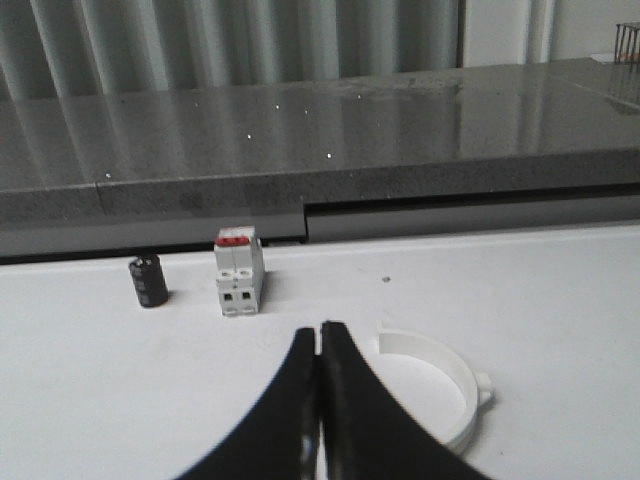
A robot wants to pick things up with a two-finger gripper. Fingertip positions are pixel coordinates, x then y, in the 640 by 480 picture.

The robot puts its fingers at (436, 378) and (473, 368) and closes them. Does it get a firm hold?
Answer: Yes

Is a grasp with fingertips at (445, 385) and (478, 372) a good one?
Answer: Yes

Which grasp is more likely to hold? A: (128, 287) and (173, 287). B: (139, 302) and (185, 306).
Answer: A

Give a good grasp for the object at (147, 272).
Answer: [[124, 293], [175, 279]]

